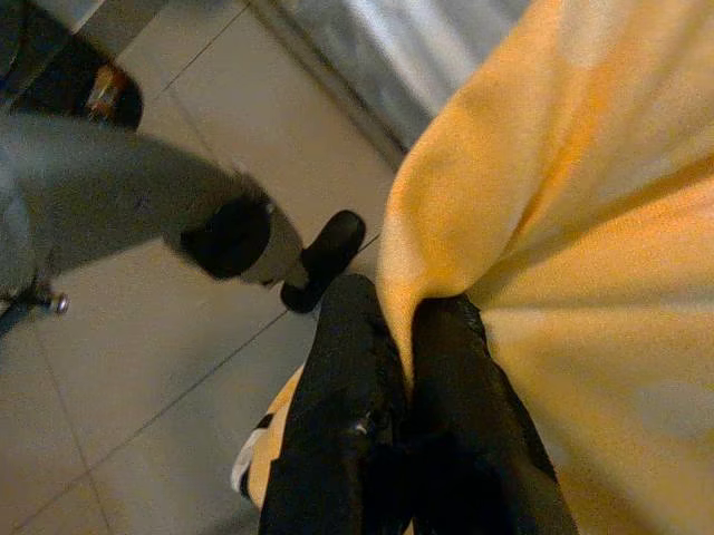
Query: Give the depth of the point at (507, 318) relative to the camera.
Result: 8.3 centimetres, roughly.
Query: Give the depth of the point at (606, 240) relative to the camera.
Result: 7.7 centimetres, roughly.
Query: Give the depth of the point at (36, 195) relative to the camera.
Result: 24.4 centimetres, roughly.
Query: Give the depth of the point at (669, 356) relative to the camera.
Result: 7.2 centimetres, roughly.
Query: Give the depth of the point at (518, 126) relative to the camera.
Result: 6.8 centimetres, roughly.
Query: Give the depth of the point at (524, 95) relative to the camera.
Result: 6.7 centimetres, roughly.
